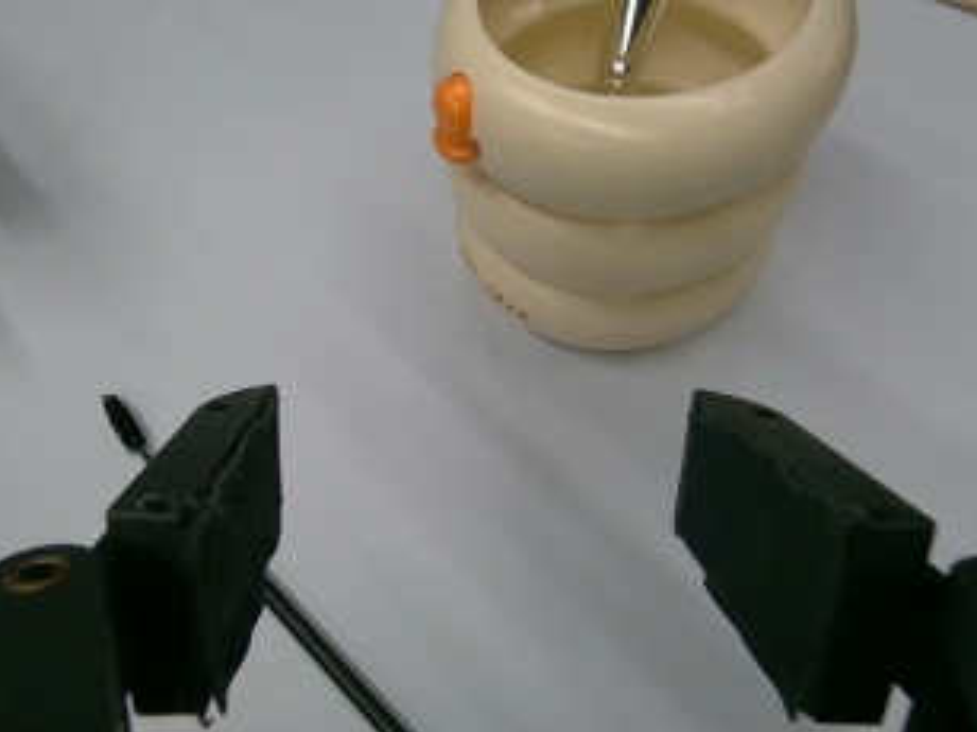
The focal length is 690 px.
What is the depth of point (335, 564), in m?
0.214
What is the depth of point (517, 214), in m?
0.185
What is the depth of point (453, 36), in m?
0.170
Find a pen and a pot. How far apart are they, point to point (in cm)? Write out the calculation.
Pen: at (281, 612), depth ≈ 20.9 cm
Pot: at (641, 157), depth ≈ 15.2 cm
Difference in the image plane ≈ 14.9 cm
Depth difference = 20.9 − 15.2 = 5.7 cm
Straight-line distance = √(difference in the image plane² + depth difference²) = √(14.9² + 5.7²) = 16.0 cm
